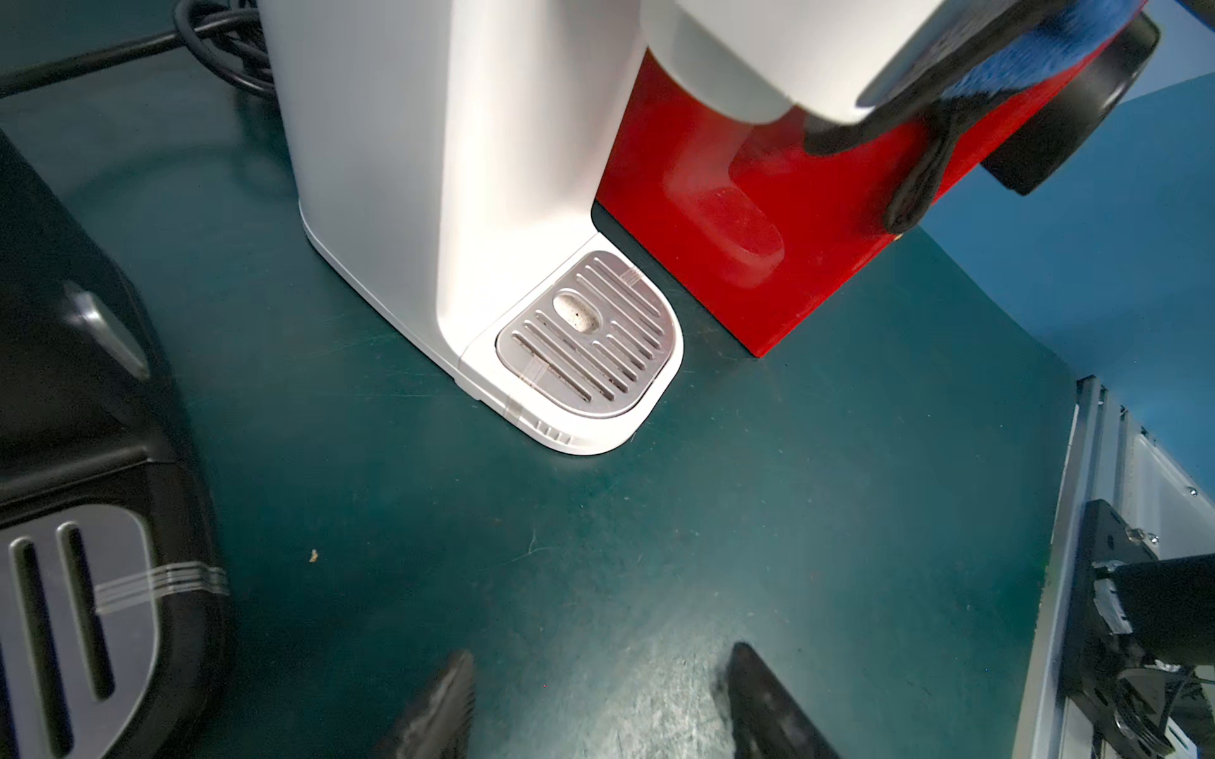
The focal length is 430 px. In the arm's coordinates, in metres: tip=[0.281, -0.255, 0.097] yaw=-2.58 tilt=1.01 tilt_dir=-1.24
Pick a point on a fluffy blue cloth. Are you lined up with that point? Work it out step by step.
Fluffy blue cloth: at (1040, 67)
Where the gripper would land if it went straight down: (526, 632)
Offset right in the image: about 0.112 m
Offset up in the image: about 0.143 m
Image right, in the arm's axes = (cos(yaw), sin(yaw)) = (cos(-2.58), sin(-2.58)) = (-0.846, -0.533)
Image up, in the arm's axes = (-sin(yaw), cos(yaw)) = (0.533, -0.846)
Move = offset right * image right + offset up * image up = 0.112 * (-0.846, -0.533) + 0.143 * (0.533, -0.846) = (-0.019, -0.181) m
New position = tip + move = (0.281, -0.255) + (-0.019, -0.181) = (0.262, -0.436) m
Length of the move = sqrt((-0.019)^2 + (-0.181)^2) = 0.182 m
Lined up (within 0.02 m)? 0.182 >= 0.02, so no
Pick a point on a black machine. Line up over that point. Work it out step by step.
Black machine: at (116, 612)
Where the gripper would land if it went straight down: (526, 632)
Offset right in the image: about -0.117 m
Offset up in the image: about 0.004 m
Image right, in the arm's axes = (cos(yaw), sin(yaw)) = (cos(-2.58), sin(-2.58)) = (-0.846, -0.533)
Image up, in the arm's axes = (-sin(yaw), cos(yaw)) = (0.533, -0.846)
Move = offset right * image right + offset up * image up = -0.117 * (-0.846, -0.533) + 0.004 * (0.533, -0.846) = (0.101, 0.059) m
New position = tip + move = (0.281, -0.255) + (0.101, 0.059) = (0.382, -0.196) m
Length of the move = sqrt(0.101^2 + 0.059^2) = 0.117 m
Lined up already (within 0.02 m)? 0.117 >= 0.02, so no
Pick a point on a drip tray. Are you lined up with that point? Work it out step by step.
Drip tray: at (588, 343)
Where the gripper would land if it went straight down: (526, 632)
Offset right in the image: about 0.016 m
Offset up in the image: about 0.115 m
Image right, in the arm's axes = (cos(yaw), sin(yaw)) = (cos(-2.58), sin(-2.58)) = (-0.846, -0.533)
Image up, in the arm's axes = (-sin(yaw), cos(yaw)) = (0.533, -0.846)
Move = offset right * image right + offset up * image up = 0.016 * (-0.846, -0.533) + 0.115 * (0.533, -0.846) = (0.048, -0.106) m
New position = tip + move = (0.281, -0.255) + (0.048, -0.106) = (0.329, -0.361) m
Length of the move = sqrt(0.048^2 + (-0.106)^2) = 0.116 m
Lined up (within 0.02 m)? 0.116 >= 0.02, so no
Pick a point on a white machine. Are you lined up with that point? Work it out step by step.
White machine: at (453, 106)
Where the gripper would land if it went straight down: (526, 632)
Offset right in the image: about -0.052 m
Offset up in the image: about 0.116 m
Image right, in the arm's axes = (cos(yaw), sin(yaw)) = (cos(-2.58), sin(-2.58)) = (-0.846, -0.533)
Image up, in the arm's axes = (-sin(yaw), cos(yaw)) = (0.533, -0.846)
Move = offset right * image right + offset up * image up = -0.052 * (-0.846, -0.533) + 0.116 * (0.533, -0.846) = (0.106, -0.070) m
New position = tip + move = (0.281, -0.255) + (0.106, -0.070) = (0.387, -0.325) m
Length of the move = sqrt(0.106^2 + (-0.070)^2) = 0.127 m
Lined up (within 0.02 m)? 0.127 >= 0.02, so no
